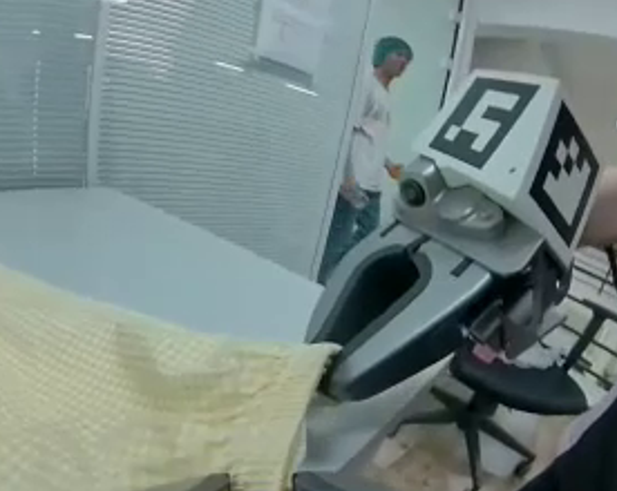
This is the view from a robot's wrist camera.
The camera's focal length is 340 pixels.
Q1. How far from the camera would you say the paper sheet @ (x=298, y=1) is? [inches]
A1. 48.3

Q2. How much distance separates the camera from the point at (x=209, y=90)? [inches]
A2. 43.6

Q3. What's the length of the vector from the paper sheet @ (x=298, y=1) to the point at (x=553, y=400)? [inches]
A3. 64.7

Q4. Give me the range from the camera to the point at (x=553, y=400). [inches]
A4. 34.7

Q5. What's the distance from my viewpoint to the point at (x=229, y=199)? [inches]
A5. 51.2

